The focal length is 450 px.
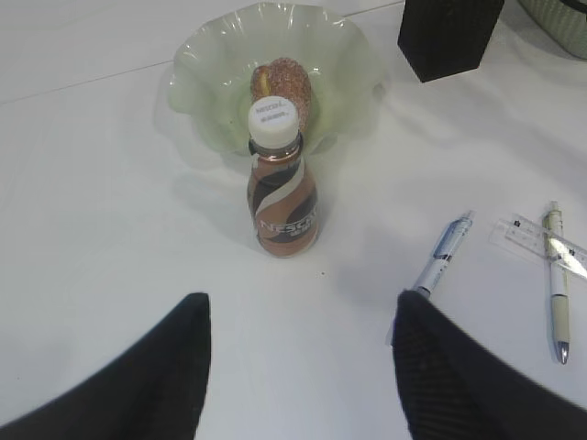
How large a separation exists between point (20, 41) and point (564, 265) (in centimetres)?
66.0

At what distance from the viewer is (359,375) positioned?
35.3 centimetres

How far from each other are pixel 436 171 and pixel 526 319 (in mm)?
157

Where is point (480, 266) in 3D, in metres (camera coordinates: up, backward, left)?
(-0.053, -0.396, -0.162)

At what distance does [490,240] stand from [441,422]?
35.3 cm

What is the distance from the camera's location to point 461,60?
1.634 ft

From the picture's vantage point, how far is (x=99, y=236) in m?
0.428

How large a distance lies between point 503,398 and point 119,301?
1.230 ft

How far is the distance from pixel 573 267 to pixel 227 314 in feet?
0.974

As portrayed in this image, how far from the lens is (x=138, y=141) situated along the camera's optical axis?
0.485 m

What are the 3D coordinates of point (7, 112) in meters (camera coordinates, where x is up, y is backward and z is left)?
(0.105, -0.515, 0.324)

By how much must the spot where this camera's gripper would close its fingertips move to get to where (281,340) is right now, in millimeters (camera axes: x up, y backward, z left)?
(-79, -249, 13)

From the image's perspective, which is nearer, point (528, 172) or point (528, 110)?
point (528, 172)

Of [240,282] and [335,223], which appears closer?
[240,282]

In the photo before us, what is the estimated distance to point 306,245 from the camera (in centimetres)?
39.5

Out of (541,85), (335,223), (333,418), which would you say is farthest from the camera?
(541,85)

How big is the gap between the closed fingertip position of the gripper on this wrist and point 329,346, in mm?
260

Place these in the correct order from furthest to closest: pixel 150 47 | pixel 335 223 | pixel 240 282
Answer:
pixel 150 47
pixel 335 223
pixel 240 282

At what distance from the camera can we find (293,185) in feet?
1.056

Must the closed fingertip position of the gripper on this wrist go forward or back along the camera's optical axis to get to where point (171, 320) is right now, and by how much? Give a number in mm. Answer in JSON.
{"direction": "back", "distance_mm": 20}

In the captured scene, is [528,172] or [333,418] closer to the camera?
[333,418]

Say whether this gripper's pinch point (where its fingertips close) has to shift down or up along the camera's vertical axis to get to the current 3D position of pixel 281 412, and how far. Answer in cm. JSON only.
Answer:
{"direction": "down", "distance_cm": 12.4}

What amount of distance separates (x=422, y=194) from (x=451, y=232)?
48 millimetres

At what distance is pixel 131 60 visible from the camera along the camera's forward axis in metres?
0.551

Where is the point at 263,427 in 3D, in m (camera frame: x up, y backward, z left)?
(-0.165, -0.338, 0.023)

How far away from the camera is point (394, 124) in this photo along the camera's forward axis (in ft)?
1.586

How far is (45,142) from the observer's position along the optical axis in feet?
1.606
